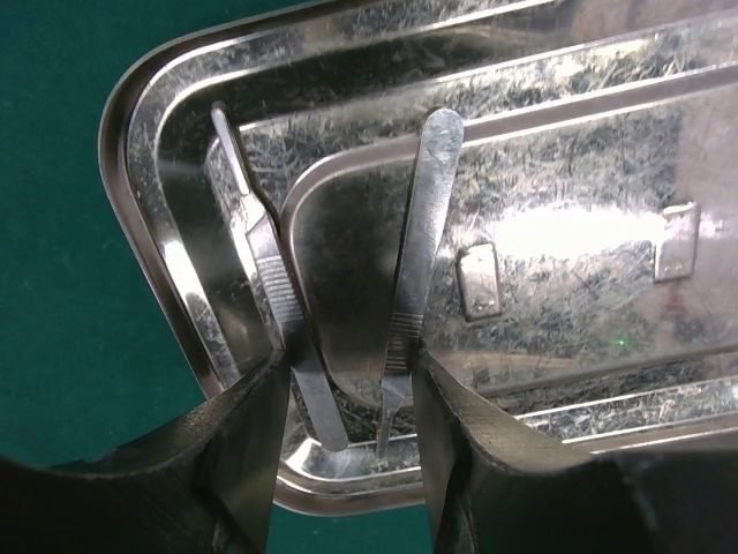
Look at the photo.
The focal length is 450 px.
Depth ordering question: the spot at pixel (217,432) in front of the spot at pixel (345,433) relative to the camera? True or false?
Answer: true
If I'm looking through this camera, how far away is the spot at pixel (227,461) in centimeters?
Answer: That's 8.1 centimetres.
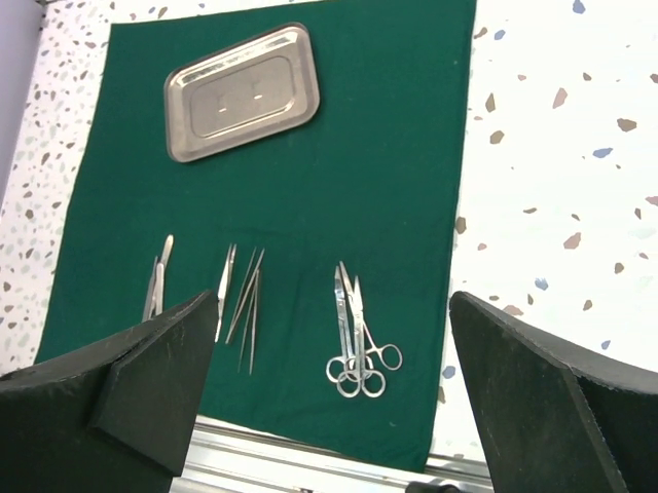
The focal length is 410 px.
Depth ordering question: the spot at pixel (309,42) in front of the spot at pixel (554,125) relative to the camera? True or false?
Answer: false
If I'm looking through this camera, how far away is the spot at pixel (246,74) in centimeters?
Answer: That's 59.4 centimetres.
